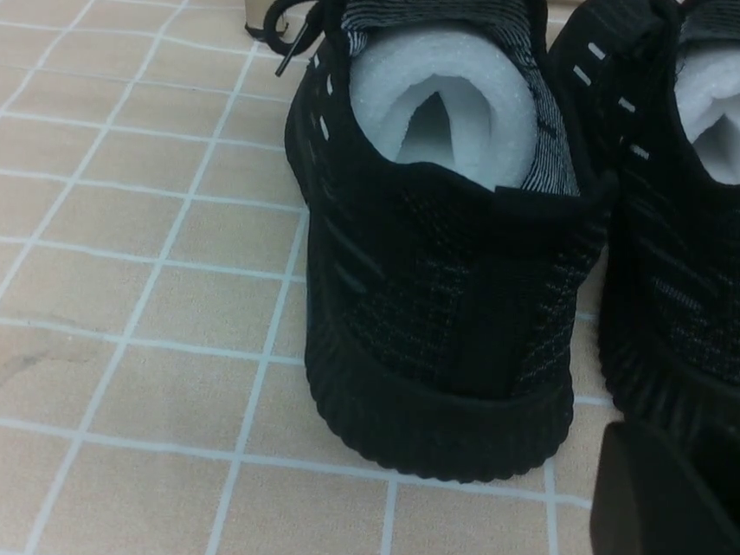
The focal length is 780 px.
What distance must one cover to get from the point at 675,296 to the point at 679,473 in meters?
0.15

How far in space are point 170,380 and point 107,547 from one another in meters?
0.06

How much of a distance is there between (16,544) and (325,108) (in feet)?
0.51

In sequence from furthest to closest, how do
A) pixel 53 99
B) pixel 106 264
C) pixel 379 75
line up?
pixel 53 99 > pixel 106 264 > pixel 379 75

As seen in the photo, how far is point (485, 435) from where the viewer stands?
0.722 feet

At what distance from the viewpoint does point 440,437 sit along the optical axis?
0.722 ft

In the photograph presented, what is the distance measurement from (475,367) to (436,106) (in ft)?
0.38

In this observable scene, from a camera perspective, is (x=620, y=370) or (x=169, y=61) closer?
(x=620, y=370)

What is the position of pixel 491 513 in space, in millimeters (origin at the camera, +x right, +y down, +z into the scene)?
(36, 69, 229)

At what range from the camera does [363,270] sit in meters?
0.22

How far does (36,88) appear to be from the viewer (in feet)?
1.21

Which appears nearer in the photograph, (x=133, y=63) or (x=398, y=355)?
(x=398, y=355)

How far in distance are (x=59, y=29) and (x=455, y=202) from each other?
30.4cm

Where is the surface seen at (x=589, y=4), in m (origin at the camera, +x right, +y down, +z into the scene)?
(0.107, -0.133, 0.383)

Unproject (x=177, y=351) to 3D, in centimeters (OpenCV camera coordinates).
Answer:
(-6.5, 2.5, 26.4)

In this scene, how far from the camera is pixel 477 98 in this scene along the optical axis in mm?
268

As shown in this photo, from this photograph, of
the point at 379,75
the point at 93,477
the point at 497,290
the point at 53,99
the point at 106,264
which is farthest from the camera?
the point at 53,99

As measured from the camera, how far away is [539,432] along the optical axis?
0.749 ft

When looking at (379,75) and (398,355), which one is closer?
(398,355)

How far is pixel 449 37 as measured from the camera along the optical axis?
254 mm

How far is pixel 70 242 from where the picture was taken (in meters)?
0.30

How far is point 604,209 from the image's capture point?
0.607 feet

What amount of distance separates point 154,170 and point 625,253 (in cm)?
19.3
